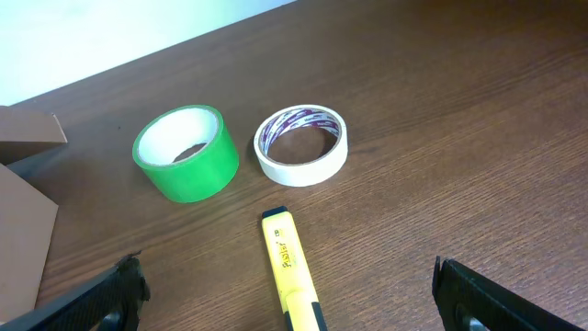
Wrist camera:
Input: If this image were projected onto a thin screen and watched from behind the screen, would the pale tape roll at <305, 115> appear to the left or right of the green tape roll at <188, 179>?
1) right
2) left
Output: 2)
Input: To crop away whatever lies beyond the green tape roll at <188, 179>, on the side opposite the pale tape roll at <305, 115>, which edge of the image would you trim, right or left?
1) left
2) right
Output: 1)
